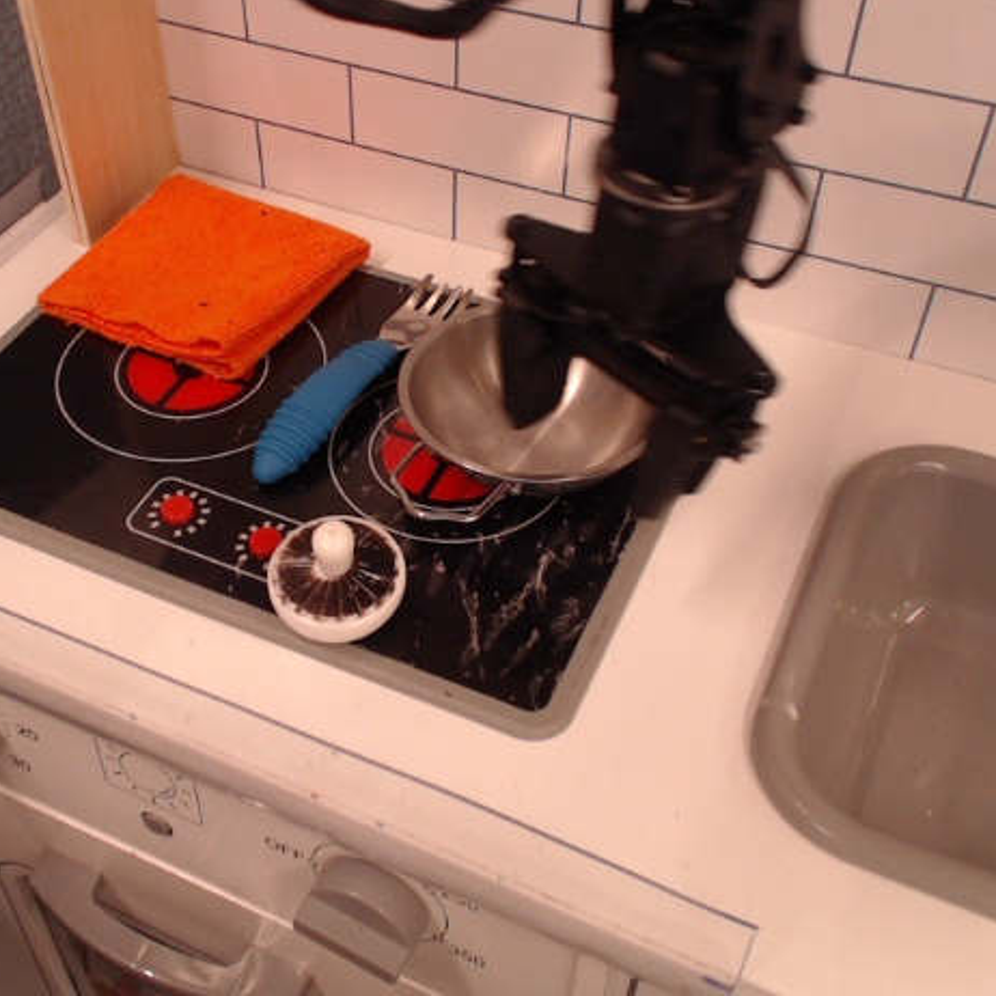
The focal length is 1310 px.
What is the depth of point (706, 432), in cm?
38.9
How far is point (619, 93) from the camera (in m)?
0.351
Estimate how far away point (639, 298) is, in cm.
38.0
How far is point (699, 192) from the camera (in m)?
0.356
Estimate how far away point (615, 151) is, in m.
0.361
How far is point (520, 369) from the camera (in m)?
0.431
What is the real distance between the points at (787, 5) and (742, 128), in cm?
3.2
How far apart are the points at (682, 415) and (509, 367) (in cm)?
7.1
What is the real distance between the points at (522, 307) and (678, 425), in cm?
6.5
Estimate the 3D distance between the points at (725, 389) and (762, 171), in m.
0.063
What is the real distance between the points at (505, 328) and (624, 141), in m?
0.087
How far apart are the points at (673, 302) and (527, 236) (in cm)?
5.6
